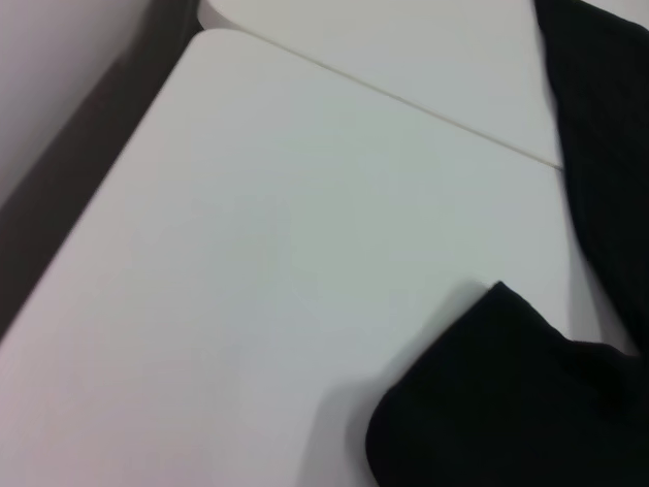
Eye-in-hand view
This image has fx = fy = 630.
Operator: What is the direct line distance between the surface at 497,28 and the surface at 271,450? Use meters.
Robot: ~0.399 m
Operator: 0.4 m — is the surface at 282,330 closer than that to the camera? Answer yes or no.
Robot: Yes
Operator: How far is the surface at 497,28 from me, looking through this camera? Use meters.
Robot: ~0.496 m
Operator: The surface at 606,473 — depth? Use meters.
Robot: ~0.261 m
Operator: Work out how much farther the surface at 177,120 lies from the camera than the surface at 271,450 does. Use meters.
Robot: ~0.085 m
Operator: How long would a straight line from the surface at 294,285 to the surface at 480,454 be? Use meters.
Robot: ~0.099 m
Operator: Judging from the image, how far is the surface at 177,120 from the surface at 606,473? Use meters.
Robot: ~0.243 m
